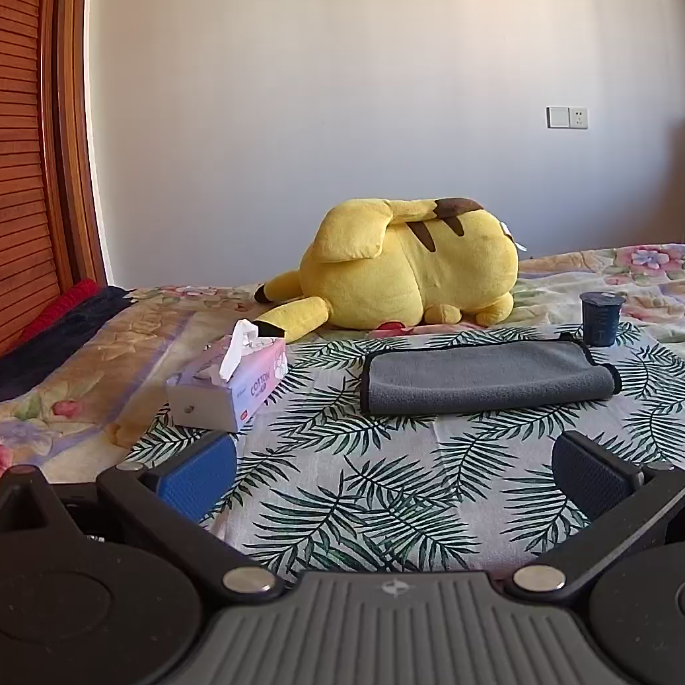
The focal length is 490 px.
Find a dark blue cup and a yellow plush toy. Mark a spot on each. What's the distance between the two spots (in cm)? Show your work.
Dark blue cup: at (602, 316), depth ≈ 63.6 cm
Yellow plush toy: at (407, 273), depth ≈ 80.9 cm
Offset across the image ≈ 27.5 cm
Depth offset = 80.9 − 63.6 = 17.3 cm
Distance = √(offset across the image² + depth offset²) = √(27.5² + 17.3²) = 32.5 cm
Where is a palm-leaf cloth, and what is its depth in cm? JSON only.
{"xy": [367, 499], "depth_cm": 37.9}
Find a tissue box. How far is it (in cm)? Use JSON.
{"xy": [232, 386], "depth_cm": 47.1}
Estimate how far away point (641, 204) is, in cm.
178.5
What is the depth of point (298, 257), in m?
1.819
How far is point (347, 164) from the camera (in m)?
1.713
